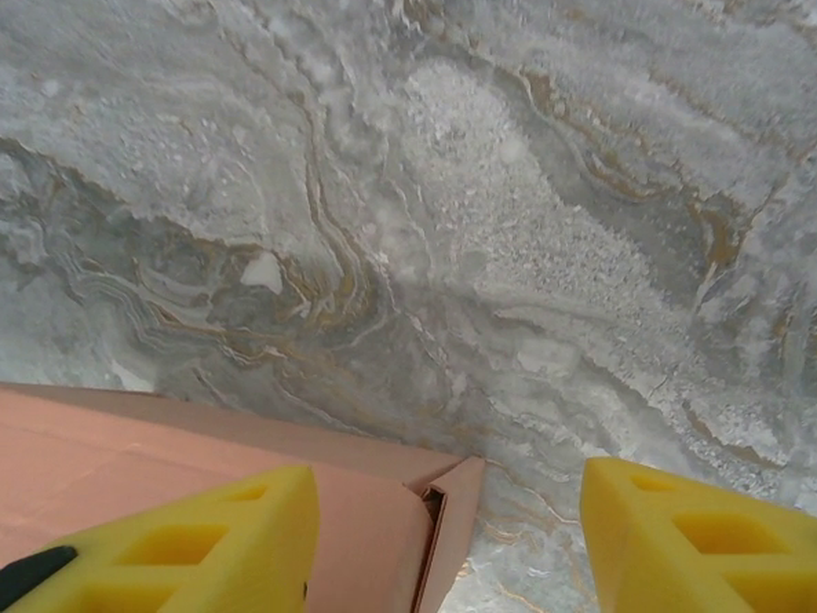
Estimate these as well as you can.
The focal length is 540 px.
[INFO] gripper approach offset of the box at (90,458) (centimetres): 2.8
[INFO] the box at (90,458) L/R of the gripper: left
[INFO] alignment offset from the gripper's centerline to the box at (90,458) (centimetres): left by 8.5, down by 2.0
